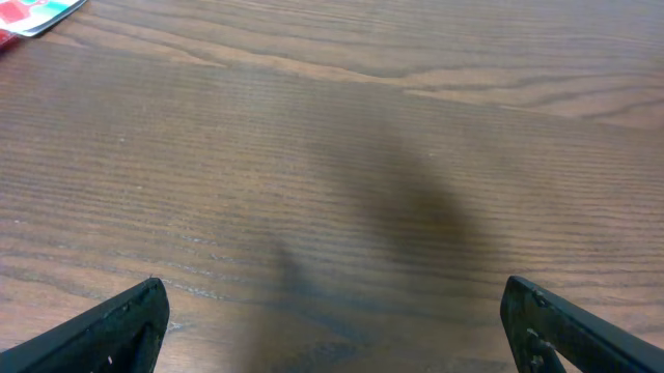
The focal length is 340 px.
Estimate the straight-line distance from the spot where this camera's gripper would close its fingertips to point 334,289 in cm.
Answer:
8.6

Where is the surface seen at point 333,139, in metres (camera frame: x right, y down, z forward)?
(0.003, -0.031, 0.230)

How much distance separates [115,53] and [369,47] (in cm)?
20.0

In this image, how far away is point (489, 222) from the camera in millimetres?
208

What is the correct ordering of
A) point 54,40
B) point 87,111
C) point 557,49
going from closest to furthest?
point 87,111 → point 54,40 → point 557,49

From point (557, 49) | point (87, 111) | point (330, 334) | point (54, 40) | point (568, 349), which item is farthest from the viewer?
point (557, 49)

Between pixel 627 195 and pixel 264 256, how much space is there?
0.25m

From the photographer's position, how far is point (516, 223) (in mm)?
209

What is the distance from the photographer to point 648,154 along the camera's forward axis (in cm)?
25.1

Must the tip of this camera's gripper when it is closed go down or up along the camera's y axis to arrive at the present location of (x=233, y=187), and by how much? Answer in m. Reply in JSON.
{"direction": "up", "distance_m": 0.034}

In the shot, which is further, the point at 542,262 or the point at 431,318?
the point at 542,262

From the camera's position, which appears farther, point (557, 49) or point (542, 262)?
point (557, 49)

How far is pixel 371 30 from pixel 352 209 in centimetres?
18.0

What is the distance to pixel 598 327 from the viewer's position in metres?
0.06

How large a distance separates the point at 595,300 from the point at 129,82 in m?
0.33

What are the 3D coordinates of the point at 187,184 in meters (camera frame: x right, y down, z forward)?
(-0.085, 0.000, 0.202)

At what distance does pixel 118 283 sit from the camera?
170 millimetres

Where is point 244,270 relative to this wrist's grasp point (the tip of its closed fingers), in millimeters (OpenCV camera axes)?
(-45, 11, 84)

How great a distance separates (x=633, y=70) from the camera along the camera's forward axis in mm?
303

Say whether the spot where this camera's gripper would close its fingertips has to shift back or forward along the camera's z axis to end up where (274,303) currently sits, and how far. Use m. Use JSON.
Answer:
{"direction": "forward", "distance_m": 0.077}

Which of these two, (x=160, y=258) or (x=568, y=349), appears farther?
(x=160, y=258)

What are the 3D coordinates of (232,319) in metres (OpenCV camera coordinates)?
(-0.048, 0.067, 0.166)

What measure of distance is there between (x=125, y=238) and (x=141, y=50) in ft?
0.51

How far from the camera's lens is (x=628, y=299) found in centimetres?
19.1

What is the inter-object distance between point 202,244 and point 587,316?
168 millimetres

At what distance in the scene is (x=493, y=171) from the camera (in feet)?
0.75

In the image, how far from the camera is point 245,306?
0.17 metres
